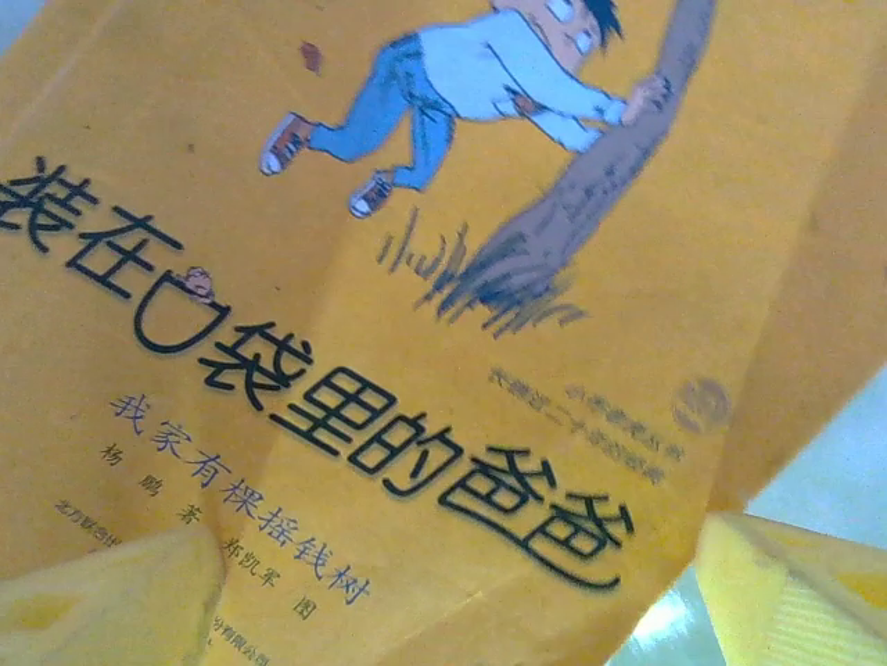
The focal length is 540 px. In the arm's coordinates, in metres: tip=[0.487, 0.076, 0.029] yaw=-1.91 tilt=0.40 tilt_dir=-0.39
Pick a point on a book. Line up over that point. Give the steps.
Book: pixel (416, 278)
Spot straight below the gripper: (456, 537)
Offset right in the picture ≈ -0.006 m
Offset up in the picture ≈ 0.047 m
Picture right, in the arm's axes = (cos(yaw), sin(yaw)) = (cos(-1.91), sin(-1.91)) = (-0.333, -0.943)
Picture up, in the arm's axes = (-sin(yaw), cos(yaw)) = (0.943, -0.333)
Move = offset right × picture right + offset up × picture up = -0.006 × (-0.333, -0.943) + 0.047 × (0.943, -0.333) = (0.046, -0.010) m
Target = tip + move = (0.487, 0.076) + (0.046, -0.010) = (0.533, 0.066) m
Length of the move = √(0.046² + (-0.010)²) = 0.047 m
Lined up before moving (within 0.02 m)? 0.047 ≥ 0.02, so no
